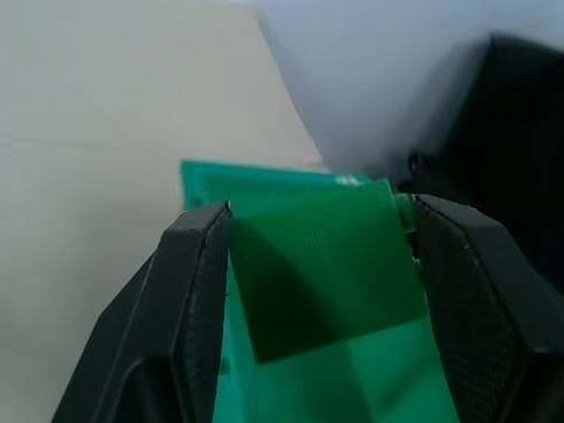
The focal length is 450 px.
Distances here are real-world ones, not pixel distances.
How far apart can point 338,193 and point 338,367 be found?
0.134 feet

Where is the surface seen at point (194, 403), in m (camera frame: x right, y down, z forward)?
(-0.013, 0.028, 0.068)

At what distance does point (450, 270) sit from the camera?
0.078 meters

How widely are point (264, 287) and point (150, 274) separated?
37mm

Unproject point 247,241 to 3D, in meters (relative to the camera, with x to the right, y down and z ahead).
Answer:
(-0.008, 0.007, 0.104)

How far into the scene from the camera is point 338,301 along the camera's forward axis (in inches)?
3.97

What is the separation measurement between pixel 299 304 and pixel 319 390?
0.86 inches

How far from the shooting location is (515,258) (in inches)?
2.74

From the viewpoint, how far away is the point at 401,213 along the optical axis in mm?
106

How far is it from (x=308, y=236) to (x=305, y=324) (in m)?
0.020

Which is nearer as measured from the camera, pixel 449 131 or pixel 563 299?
pixel 563 299

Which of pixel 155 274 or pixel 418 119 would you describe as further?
pixel 418 119

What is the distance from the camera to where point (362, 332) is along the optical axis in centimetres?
10.1

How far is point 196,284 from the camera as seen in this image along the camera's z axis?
0.069 m

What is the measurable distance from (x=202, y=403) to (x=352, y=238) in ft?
0.159

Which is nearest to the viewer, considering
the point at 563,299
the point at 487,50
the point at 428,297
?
the point at 563,299

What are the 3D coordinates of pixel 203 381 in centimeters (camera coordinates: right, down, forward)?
(-1.2, 2.7, 7.2)

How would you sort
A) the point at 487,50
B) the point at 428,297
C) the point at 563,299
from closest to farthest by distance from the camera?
the point at 563,299 < the point at 428,297 < the point at 487,50

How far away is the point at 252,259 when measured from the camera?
0.339ft

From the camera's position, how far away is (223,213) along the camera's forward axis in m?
0.100

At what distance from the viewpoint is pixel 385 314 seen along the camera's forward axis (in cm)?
10.0

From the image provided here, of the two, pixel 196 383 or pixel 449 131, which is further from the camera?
pixel 449 131
